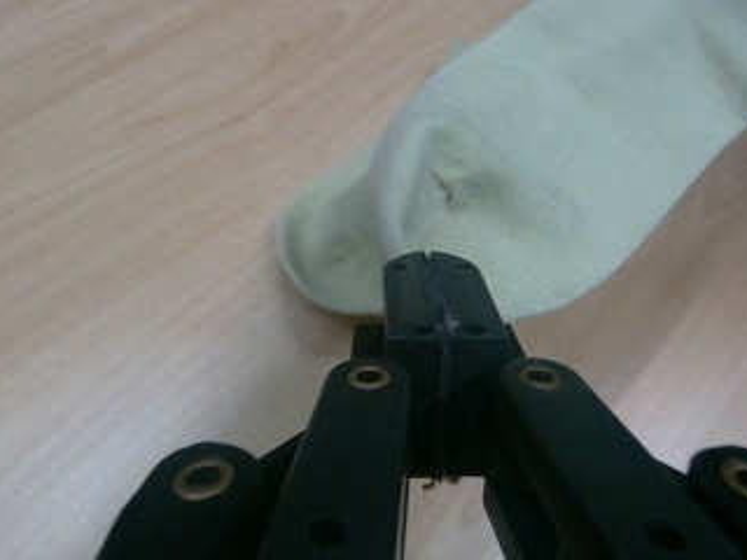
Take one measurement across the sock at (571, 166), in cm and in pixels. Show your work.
True span ≈ 7.4 cm
Edges: (468, 50), (640, 244)
Apparent span = √((640 - 468)² + (244 - 50)²) = 259 px
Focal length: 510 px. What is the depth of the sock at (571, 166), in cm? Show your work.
Distance = focal length × true span / apparent span = 510 × 7.4 / 259 = 14.6 cm
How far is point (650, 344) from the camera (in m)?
0.206
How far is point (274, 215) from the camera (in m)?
0.225
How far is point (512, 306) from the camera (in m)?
0.120
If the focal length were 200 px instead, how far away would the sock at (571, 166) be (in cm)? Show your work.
Distance = focal length × true span / apparent span = 200 × 7.4 / 259 = 5.7 cm
